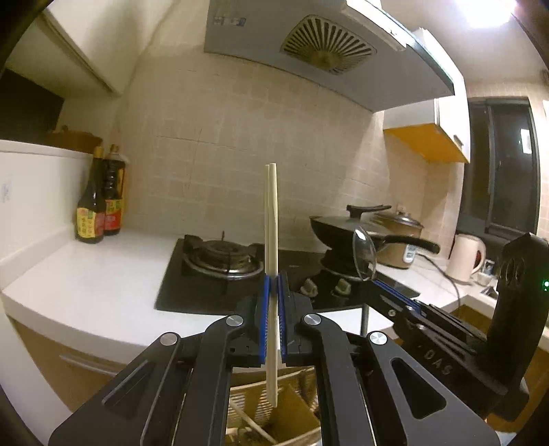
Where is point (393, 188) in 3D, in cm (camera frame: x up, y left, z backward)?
(22.8, -68.6, -106.8)

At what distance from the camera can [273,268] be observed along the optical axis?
131 mm

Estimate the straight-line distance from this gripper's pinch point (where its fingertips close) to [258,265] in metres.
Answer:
0.449

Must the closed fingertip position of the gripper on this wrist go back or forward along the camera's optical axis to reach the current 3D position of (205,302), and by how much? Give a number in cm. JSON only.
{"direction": "forward", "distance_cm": 22.0}

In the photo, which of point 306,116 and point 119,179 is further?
point 306,116

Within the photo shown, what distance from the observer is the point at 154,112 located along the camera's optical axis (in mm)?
617

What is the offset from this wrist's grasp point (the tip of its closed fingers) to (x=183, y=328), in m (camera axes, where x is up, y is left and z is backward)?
(-0.115, 0.134, -0.136)

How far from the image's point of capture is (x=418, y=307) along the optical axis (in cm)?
14.1

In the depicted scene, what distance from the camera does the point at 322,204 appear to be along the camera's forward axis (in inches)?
36.75

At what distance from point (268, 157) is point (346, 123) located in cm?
44.0

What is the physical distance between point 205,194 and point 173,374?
0.762 m

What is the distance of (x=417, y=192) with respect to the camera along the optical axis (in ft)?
3.819

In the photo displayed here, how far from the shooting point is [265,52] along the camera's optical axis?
2.046 feet

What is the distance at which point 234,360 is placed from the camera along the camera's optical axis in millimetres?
64

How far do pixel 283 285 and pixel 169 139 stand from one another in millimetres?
770

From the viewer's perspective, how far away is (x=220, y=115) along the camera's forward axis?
2.322 ft

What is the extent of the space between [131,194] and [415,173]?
5.085 feet

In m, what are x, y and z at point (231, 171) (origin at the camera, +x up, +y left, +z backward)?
(0.213, 0.164, -0.773)

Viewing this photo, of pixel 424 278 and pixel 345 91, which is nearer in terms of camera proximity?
pixel 424 278

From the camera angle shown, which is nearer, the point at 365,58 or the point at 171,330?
the point at 171,330

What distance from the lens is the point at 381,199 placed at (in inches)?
41.46

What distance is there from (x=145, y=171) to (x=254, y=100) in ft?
1.653

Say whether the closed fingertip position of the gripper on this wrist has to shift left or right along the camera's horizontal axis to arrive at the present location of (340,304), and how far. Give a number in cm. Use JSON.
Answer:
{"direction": "right", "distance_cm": 15.0}

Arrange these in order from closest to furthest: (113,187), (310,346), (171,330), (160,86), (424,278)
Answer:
(310,346), (171,330), (113,187), (160,86), (424,278)

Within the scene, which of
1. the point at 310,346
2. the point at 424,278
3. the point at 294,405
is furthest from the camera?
the point at 424,278

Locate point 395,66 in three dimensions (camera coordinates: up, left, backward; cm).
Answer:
(58.0, -43.8, -49.7)

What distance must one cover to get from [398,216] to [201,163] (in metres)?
0.871
